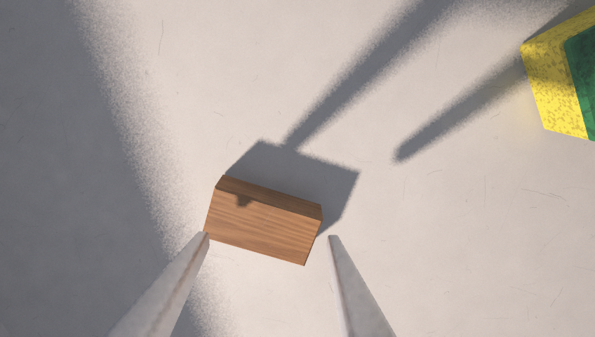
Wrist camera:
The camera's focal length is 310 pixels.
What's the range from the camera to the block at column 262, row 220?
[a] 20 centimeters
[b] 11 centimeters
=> [a] 20 centimeters
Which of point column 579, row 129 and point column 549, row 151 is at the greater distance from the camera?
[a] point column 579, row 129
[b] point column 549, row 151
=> [b] point column 549, row 151
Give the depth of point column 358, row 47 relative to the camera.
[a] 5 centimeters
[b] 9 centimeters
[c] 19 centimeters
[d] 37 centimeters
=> [c] 19 centimeters
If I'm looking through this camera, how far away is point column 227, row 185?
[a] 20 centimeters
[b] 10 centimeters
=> [a] 20 centimeters
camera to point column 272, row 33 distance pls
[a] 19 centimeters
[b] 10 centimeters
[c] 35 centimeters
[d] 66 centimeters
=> [a] 19 centimeters
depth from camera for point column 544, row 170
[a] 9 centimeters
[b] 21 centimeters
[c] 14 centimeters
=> [b] 21 centimeters
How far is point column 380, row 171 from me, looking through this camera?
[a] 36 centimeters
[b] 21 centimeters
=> [b] 21 centimeters
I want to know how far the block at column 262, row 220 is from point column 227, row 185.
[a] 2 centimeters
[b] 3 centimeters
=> [b] 3 centimeters
